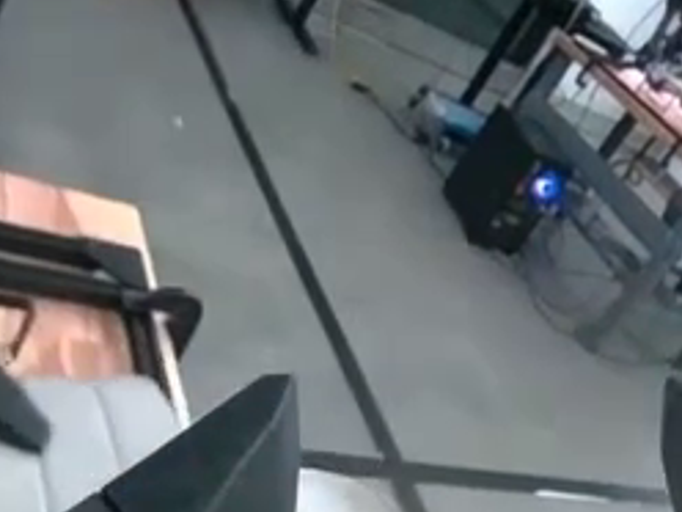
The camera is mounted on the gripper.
Which of the surface at (567, 301) and the surface at (23, 315) is the camera farther from?
The surface at (567, 301).

Which of the surface at (207, 284) and the surface at (320, 139) is the camera farther from?
The surface at (320, 139).

Which of the surface at (466, 353) and the surface at (50, 496) is the camera farther from?
The surface at (466, 353).

